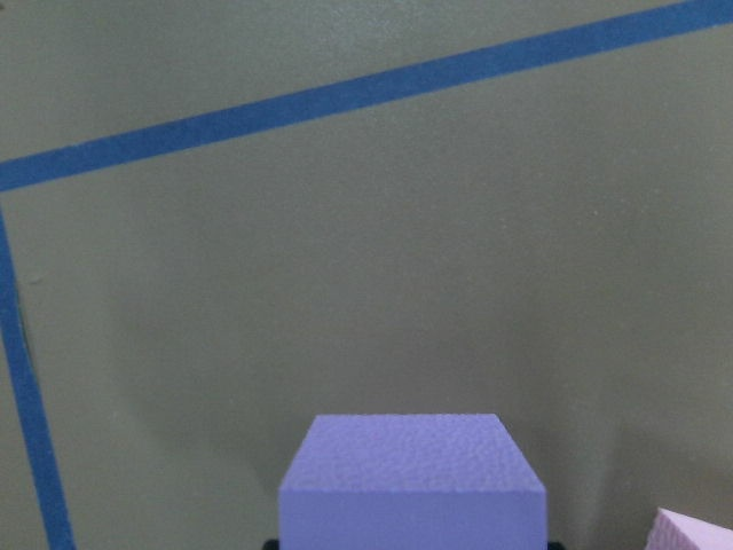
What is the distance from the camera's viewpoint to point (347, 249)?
18.6cm

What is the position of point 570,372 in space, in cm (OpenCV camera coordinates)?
(7.0, 3.4, 18.0)

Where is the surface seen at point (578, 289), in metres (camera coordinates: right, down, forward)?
(0.072, 0.006, 0.180)

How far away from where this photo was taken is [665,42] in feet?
0.576

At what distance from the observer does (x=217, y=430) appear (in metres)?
0.189

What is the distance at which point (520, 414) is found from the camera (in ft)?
0.598

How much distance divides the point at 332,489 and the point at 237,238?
0.316 ft

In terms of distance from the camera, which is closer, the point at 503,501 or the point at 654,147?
the point at 503,501

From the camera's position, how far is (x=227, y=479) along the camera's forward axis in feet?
0.621

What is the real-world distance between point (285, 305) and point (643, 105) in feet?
0.458

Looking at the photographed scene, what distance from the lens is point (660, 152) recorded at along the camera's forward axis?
17.7cm

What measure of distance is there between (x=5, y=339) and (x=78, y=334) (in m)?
0.029

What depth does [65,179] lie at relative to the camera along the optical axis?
19.3 cm

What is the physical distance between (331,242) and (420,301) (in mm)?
38

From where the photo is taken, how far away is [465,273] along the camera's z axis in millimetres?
183

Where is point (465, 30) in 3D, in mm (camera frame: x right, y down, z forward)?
(34, -83, 181)

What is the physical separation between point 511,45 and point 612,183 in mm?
58

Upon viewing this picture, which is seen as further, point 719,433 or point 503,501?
point 719,433

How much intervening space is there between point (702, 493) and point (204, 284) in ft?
0.607

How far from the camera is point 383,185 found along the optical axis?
0.607ft
